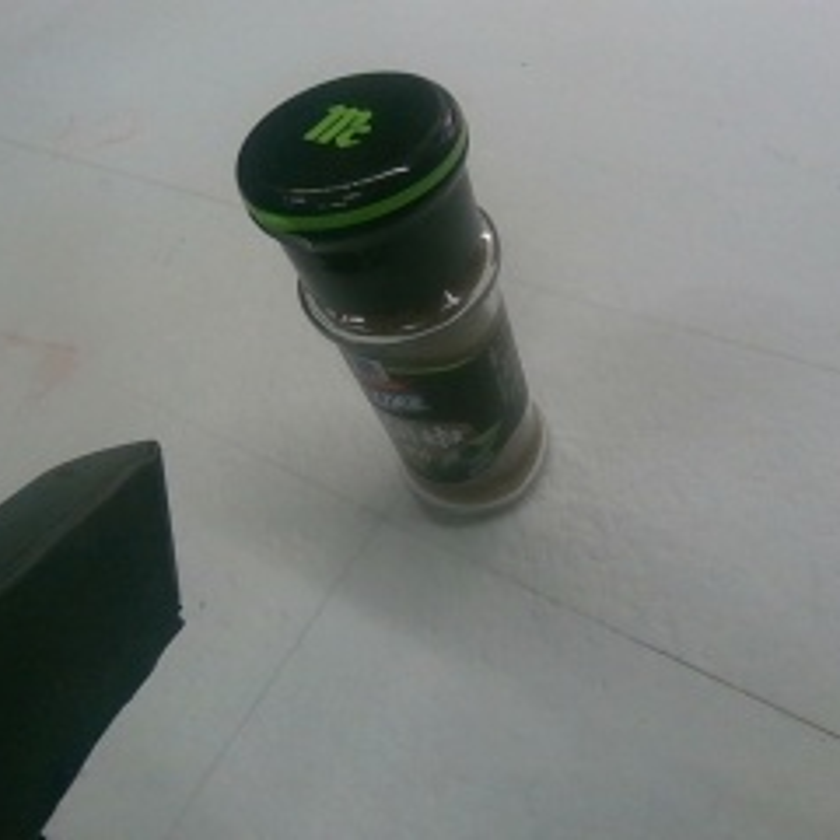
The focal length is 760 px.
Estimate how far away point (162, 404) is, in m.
0.257
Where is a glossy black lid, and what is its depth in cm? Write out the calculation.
Position in the image: (358, 148)
Edges: (243, 188), (459, 116)
Size in the image = √((459 − 243)² + (188 − 116)²) = 228 px
Physical size ≈ 3.8 cm
Distance from the camera = focal length × physical size / size in the image = 760 × 3.8 / 228 = 12.7 cm
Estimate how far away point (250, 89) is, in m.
0.365
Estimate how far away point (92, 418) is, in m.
0.261
